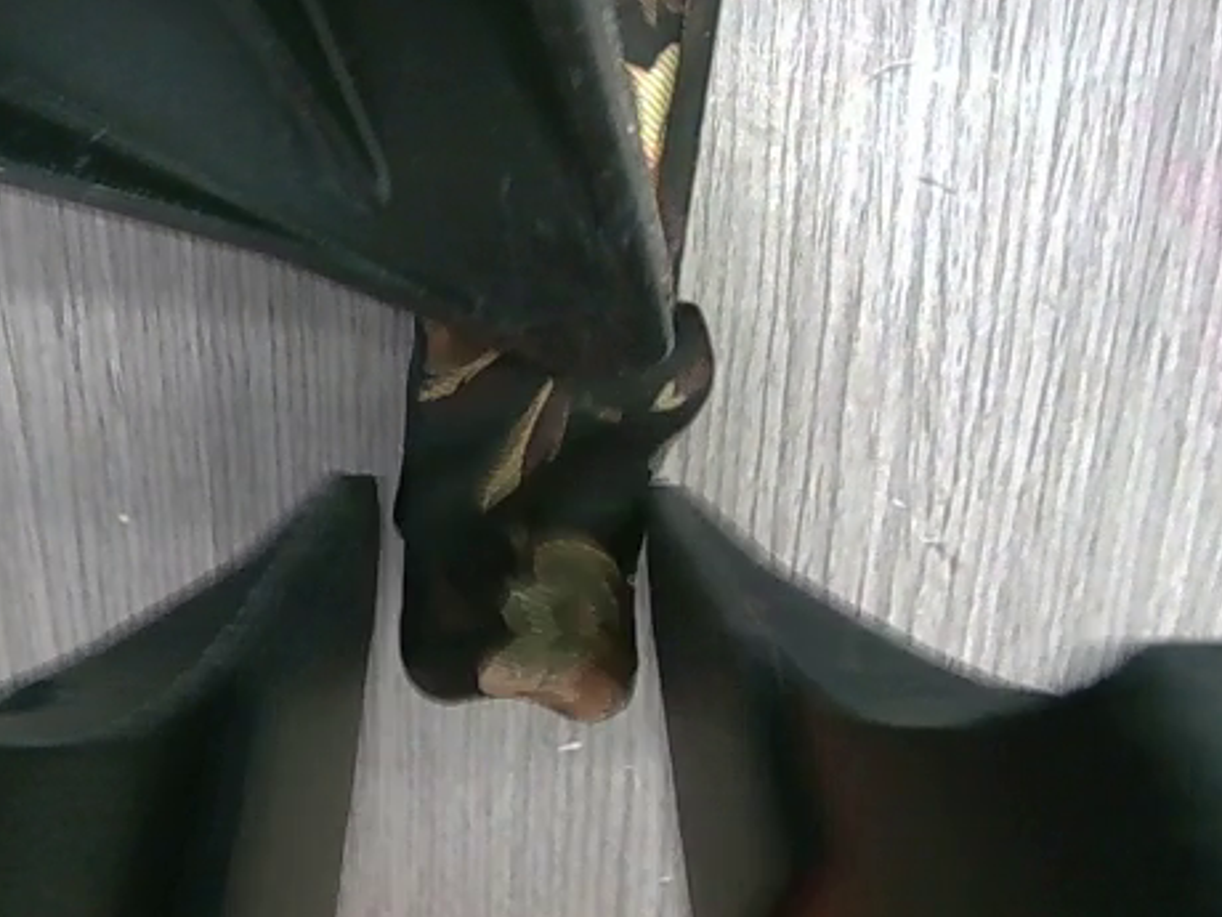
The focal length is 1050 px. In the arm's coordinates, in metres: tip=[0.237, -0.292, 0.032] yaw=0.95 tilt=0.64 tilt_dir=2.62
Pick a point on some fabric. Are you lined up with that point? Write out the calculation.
Fabric: pixel (527, 463)
Spot straight below the gripper: (510, 503)
Offset right in the image ≈ 0.004 m
Offset up in the image ≈ 0.014 m
Image right, in the arm's axes = (cos(yaw), sin(yaw)) = (cos(0.95), sin(0.95)) = (0.582, 0.813)
Image up, in the arm's axes = (-sin(yaw), cos(yaw)) = (-0.813, 0.582)
Move = offset right × image right + offset up × image up = 0.004 × (0.582, 0.813) + 0.014 × (-0.813, 0.582) = (-0.009, 0.011) m
Target = tip + move = (0.237, -0.292) + (-0.009, 0.011) = (0.228, -0.281) m
Distance to move = √((-0.009)² + 0.011²) = 0.014 m
Lined up (within 0.02 m)? 0.014 < 0.02, so yes
